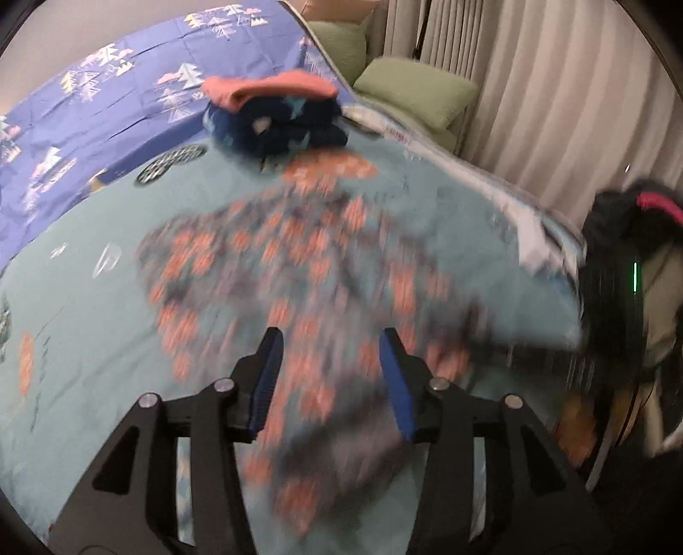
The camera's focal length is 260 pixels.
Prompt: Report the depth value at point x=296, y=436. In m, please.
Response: 0.154 metres

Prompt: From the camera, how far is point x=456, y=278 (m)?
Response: 0.260 metres

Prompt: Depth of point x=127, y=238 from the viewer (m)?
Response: 0.265 metres

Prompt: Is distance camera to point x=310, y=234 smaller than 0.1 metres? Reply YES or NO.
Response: NO

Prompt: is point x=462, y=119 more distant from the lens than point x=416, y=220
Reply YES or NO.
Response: YES

